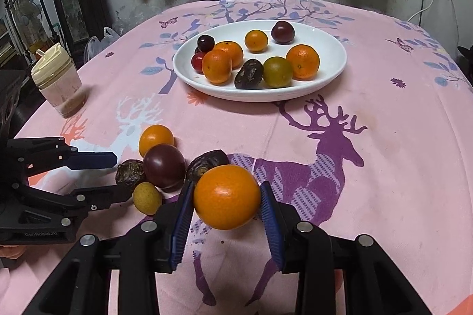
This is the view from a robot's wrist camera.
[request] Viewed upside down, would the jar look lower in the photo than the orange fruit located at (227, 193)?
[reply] Yes.
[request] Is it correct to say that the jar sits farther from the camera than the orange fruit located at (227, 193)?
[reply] Yes.
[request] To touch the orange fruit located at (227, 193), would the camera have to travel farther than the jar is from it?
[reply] No.
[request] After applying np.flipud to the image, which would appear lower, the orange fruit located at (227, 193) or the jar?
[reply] The jar.
